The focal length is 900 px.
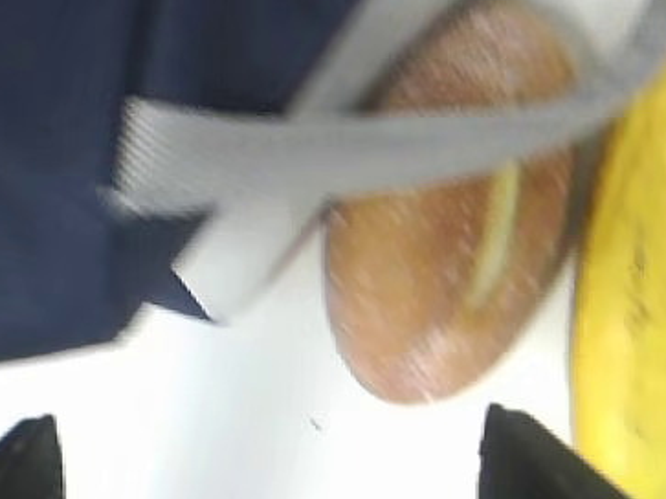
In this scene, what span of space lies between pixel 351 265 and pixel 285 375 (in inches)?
3.65

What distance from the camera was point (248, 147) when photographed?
17.3cm

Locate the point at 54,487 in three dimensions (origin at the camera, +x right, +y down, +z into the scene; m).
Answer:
(-0.035, 0.030, 0.111)

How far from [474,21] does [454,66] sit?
22 mm

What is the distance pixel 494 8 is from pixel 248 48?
0.389 ft

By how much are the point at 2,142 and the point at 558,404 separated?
0.634 ft

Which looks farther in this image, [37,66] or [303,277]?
[303,277]

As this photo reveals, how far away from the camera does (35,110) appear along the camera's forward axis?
6.60 inches

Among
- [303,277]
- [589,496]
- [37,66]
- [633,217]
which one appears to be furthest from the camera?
[303,277]

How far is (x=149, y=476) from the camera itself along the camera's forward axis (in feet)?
1.166

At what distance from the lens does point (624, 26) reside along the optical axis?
282 millimetres

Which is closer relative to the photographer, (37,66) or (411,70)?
(37,66)

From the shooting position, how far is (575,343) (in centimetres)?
25.9

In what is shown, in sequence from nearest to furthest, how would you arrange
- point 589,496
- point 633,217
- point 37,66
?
point 589,496 < point 37,66 < point 633,217

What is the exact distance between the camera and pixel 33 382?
38.4 centimetres

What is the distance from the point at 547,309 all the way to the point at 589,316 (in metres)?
0.038

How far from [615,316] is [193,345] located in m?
0.166

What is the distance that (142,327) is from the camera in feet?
1.180

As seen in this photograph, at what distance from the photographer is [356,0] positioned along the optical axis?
191 mm

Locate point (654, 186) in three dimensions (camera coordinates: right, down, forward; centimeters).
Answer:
(8.3, -1.6, 24.2)

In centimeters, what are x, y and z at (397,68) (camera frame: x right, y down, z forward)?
(1.8, -5.0, 25.5)

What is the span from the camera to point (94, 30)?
0.165 meters
